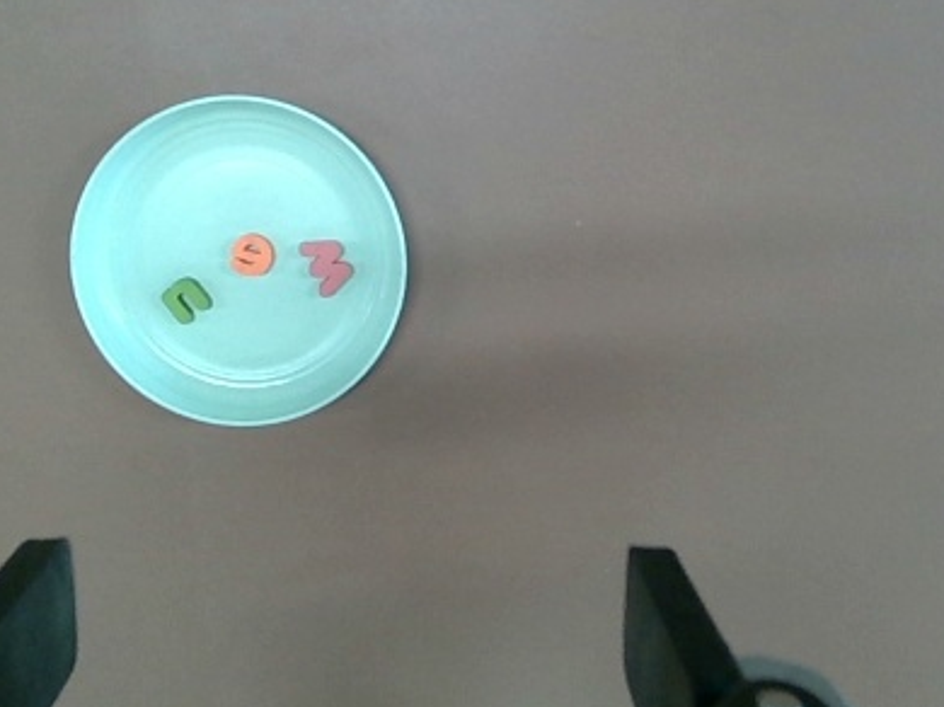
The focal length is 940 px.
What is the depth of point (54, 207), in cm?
57.2
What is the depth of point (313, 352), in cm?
57.3
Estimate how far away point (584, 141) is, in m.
0.561
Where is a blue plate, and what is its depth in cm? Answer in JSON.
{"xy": [238, 255], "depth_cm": 56.6}
